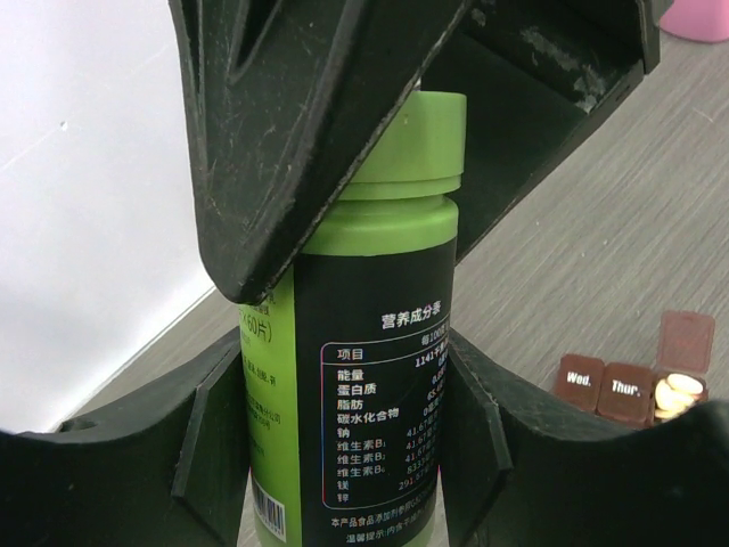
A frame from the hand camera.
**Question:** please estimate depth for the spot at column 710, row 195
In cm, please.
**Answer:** Looks like 41.5 cm.

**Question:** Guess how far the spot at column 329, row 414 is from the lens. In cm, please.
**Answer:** It's about 9.7 cm away.

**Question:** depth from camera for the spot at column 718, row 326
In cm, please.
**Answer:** The depth is 34.6 cm.

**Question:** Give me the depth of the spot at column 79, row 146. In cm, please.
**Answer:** It's about 47.6 cm away.

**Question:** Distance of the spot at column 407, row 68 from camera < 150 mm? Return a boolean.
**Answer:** true

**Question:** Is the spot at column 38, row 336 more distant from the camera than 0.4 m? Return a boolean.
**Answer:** true

